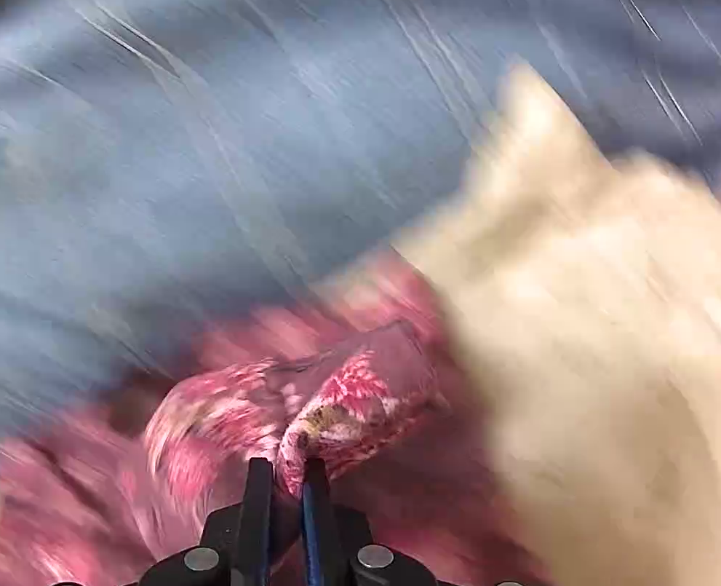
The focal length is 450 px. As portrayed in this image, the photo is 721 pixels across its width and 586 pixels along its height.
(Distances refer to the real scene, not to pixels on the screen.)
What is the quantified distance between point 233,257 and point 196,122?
9.5 cm

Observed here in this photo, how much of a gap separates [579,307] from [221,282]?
0.226m

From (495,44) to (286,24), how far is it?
12.3cm

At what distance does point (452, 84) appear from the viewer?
9.62 inches

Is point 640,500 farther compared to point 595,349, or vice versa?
point 595,349

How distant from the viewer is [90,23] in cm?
21.2

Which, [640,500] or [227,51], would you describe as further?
[227,51]

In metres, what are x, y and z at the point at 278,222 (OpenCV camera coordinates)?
(-0.052, -0.046, 0.283)

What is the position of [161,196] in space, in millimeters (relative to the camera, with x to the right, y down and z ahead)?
(-132, -69, 279)

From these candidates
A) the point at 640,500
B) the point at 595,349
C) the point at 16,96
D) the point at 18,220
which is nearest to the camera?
the point at 640,500

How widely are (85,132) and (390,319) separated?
0.814 ft

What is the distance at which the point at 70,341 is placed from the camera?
312 millimetres

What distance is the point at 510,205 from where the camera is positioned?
9.53 inches

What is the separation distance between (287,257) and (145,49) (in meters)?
0.168

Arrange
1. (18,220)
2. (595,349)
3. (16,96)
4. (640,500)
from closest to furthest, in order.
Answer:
(640,500) < (595,349) < (16,96) < (18,220)

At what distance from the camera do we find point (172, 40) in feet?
0.748

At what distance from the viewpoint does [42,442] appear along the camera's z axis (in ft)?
0.947

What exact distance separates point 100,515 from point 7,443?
21.8 centimetres

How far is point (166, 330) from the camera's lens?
30.9 cm

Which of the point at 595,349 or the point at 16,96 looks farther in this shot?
the point at 16,96

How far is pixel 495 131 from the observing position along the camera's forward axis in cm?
25.1

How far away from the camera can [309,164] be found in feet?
0.883

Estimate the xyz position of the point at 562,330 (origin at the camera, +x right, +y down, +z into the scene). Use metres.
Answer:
(0.105, 0.016, 0.214)
